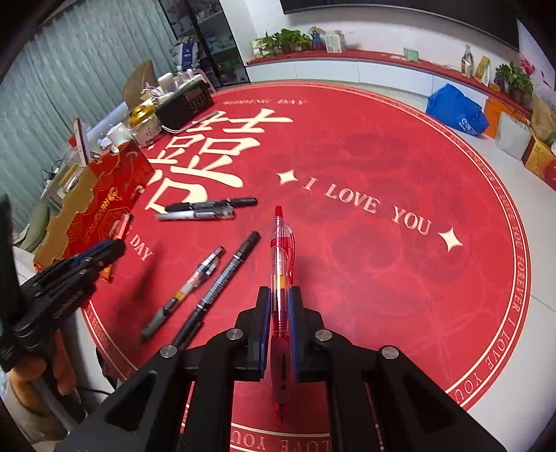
Estimate how far from the lens the round red mat at x=382, y=173 is. Report lengths in m.
0.221 m.

Please tell me the depth of the black pen at x=222, y=282 as seen from the camera. Report lengths in m.
0.187 m.

Can you tell how far the silver pen at x=195, y=216 is from the camera (m)?
0.242 m.

At what distance from the camera does the red pen at x=282, y=274 appear (m)?
0.125 m.

